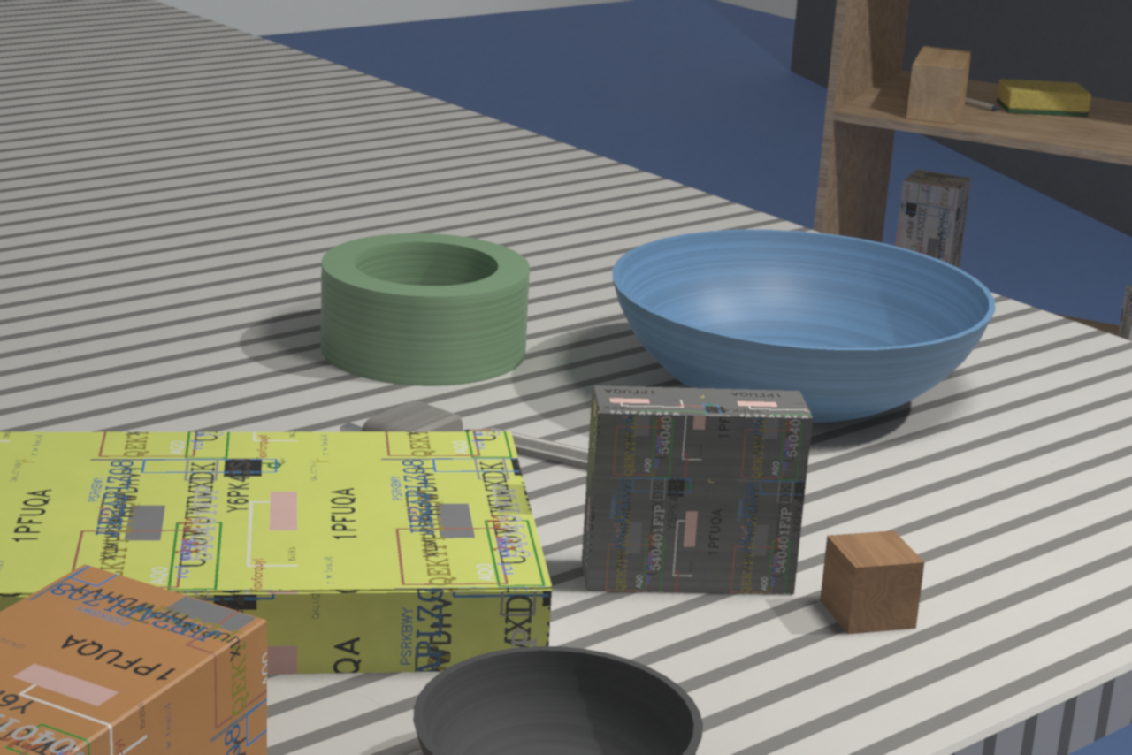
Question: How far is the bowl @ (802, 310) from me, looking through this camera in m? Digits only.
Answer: 1.078

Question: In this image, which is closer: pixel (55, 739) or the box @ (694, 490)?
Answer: pixel (55, 739)

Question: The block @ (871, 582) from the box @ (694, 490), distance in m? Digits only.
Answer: 0.078

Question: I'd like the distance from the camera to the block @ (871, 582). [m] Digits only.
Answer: 0.766

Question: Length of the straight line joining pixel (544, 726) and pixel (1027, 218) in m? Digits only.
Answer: 3.931

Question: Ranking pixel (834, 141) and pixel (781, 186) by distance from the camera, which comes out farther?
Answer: pixel (781, 186)

